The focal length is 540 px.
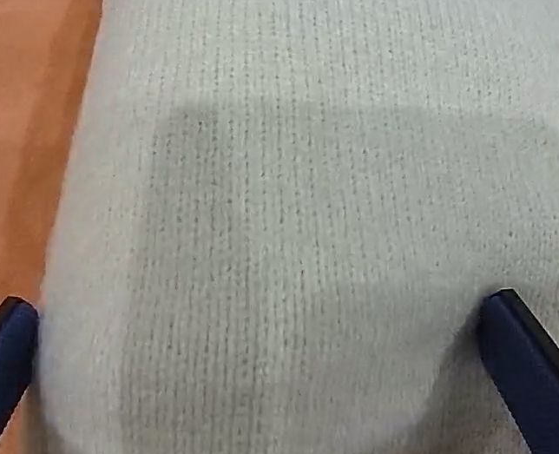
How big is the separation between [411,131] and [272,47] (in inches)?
1.52

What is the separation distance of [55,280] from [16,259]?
5.8 cm

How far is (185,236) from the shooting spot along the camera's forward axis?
0.105 metres

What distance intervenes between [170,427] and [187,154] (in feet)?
0.183

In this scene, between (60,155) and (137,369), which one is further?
(60,155)

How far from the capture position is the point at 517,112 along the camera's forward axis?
0.130 metres

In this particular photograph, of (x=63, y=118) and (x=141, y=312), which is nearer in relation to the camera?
(x=141, y=312)

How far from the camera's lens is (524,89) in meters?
0.133

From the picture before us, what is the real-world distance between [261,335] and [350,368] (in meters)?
0.019

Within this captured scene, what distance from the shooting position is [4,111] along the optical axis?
174mm

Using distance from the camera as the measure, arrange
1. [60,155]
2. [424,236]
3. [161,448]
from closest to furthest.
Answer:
[161,448], [424,236], [60,155]

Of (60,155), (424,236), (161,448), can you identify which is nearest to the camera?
(161,448)

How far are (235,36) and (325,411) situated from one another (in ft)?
0.282

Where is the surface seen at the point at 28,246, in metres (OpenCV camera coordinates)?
(-0.080, 0.008, 0.158)

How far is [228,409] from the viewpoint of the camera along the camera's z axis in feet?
0.321

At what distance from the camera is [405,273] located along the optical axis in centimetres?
11.2

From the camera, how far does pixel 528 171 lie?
0.126 metres

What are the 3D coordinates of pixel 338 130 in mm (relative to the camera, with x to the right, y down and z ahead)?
(13, -21, 118)

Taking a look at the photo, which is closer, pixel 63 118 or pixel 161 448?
pixel 161 448

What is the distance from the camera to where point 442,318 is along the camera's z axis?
0.369 feet

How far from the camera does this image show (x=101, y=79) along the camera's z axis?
123mm

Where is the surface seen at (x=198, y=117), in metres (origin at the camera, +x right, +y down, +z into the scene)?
(-0.018, -0.023, 0.113)

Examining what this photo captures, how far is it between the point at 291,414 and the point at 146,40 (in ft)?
0.297
